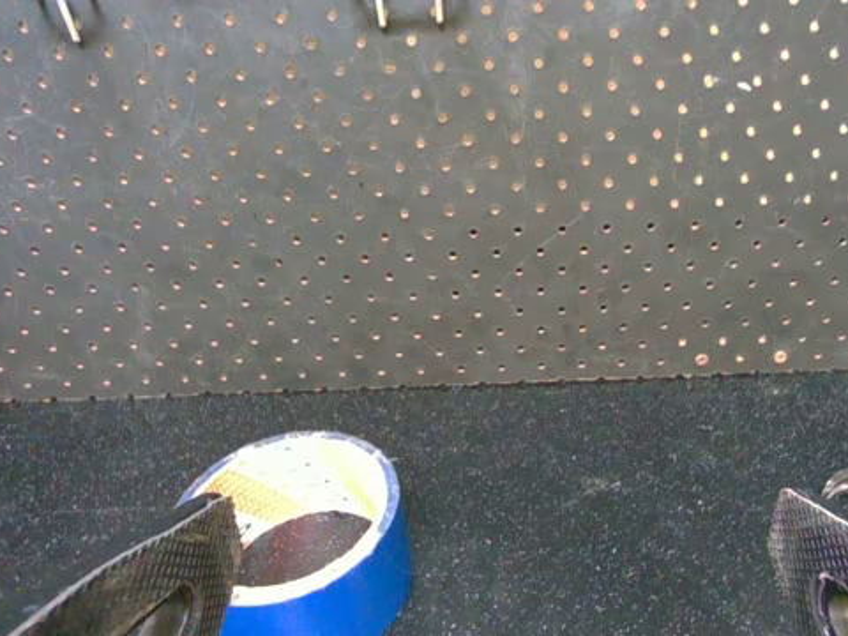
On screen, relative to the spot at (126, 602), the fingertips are higher.
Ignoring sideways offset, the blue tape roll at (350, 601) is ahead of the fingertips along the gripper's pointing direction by 6.4 centimeters.
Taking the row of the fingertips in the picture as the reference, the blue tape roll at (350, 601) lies below it.
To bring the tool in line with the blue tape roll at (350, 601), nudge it left.
